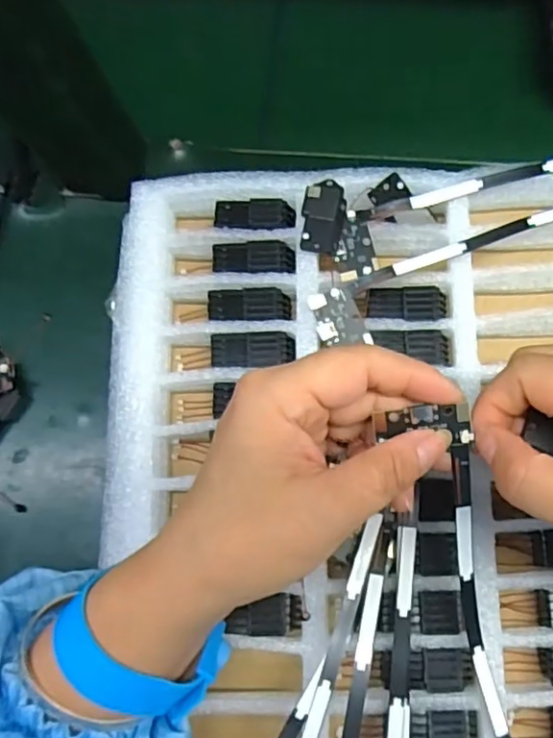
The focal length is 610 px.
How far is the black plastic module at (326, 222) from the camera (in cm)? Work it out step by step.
Opposite edges: (325, 179), (323, 255)
Actual size ≈ 3.9 cm
Apparent size = √((325 - 323)² + (255 - 179)²) = 76 px
Distance = focal length × actual size / apparent size = 610 × 3.9 / 76 = 31.3 cm
